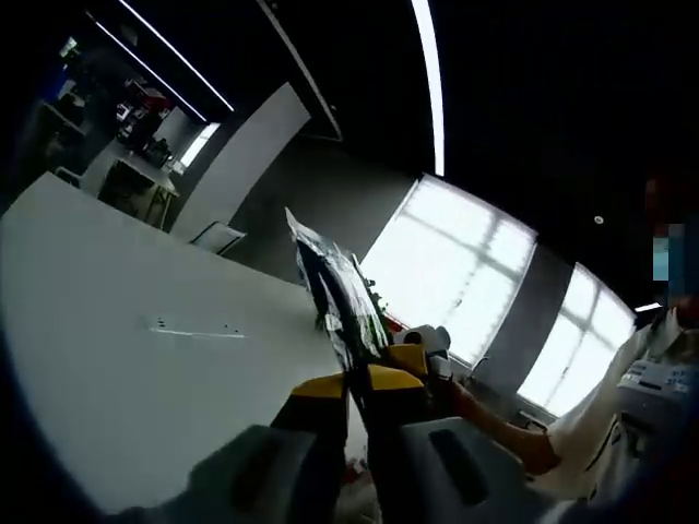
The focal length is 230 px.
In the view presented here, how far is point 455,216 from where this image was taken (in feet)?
8.30

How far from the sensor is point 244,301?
74.6cm

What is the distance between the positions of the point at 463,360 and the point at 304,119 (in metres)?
3.60

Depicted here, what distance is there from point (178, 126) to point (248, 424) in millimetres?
6549

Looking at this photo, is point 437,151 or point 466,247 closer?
point 437,151

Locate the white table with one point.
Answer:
(120, 371)

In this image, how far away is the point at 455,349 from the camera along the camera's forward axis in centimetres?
217.5

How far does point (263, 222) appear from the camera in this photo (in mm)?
3091

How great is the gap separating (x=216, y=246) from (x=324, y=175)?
2.26 metres

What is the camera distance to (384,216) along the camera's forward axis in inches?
108.19

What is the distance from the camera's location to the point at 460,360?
83.25 inches

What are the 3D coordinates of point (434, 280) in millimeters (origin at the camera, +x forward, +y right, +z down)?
(2433, 881, 203)

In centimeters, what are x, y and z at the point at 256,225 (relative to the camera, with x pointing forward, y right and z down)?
(310.6, -142.1, -52.4)

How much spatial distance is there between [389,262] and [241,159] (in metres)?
2.15

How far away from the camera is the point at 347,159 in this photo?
308.1 cm

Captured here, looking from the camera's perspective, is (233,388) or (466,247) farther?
(466,247)

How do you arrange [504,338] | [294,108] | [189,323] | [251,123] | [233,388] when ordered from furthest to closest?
[294,108]
[251,123]
[504,338]
[189,323]
[233,388]

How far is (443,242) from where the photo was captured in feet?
8.21

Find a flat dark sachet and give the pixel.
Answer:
(341, 300)
